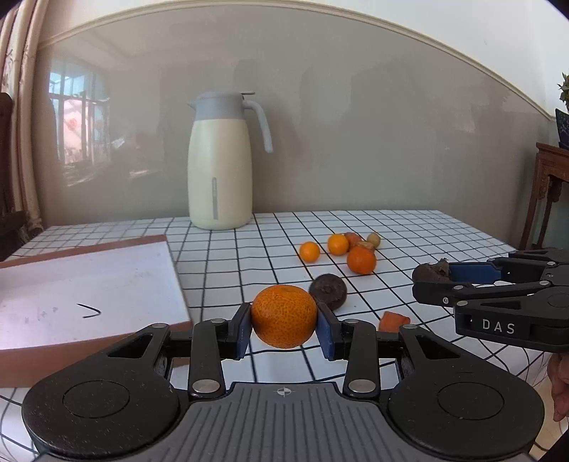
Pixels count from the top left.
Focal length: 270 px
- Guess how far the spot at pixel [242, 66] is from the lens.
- I'd estimate 20.5 inches.
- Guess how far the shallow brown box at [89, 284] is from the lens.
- I'd estimate 11.6 inches.
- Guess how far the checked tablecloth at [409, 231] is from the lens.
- I'd estimate 21.6 inches.
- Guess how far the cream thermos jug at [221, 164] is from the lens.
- I'd estimate 18.4 inches.
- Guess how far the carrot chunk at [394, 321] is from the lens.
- I'd estimate 9.2 inches.
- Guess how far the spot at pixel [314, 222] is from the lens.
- I'd estimate 22.8 inches.
